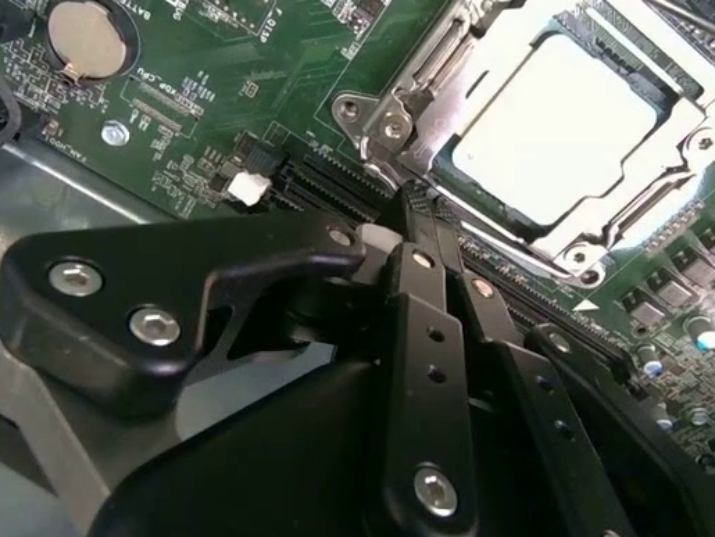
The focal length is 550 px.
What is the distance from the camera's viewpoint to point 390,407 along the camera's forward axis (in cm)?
7.3

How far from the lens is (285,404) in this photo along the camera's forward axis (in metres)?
0.07

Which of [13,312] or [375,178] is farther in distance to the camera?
[375,178]

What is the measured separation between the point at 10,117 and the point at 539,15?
5.42 inches

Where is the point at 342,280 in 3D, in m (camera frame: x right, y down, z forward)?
(-0.003, 0.002, 0.109)

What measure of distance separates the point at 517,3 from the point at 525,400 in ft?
0.30

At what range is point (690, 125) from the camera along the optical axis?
139 millimetres

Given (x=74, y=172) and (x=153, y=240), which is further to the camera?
(x=74, y=172)

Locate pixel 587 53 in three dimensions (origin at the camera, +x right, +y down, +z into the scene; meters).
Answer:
(0.057, -0.053, 0.131)

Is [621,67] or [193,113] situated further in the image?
[193,113]

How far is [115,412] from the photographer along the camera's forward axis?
6.9 cm

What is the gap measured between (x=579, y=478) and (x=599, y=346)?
12.4 centimetres

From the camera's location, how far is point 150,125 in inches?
6.33

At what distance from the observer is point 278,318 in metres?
0.11

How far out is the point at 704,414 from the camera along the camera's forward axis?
0.675 feet

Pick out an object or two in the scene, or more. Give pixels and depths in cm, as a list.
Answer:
- cpu cover [547,103]: 13.7 cm

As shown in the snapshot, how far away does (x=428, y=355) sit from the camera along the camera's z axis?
0.282 feet

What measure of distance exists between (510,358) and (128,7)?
12.9 centimetres
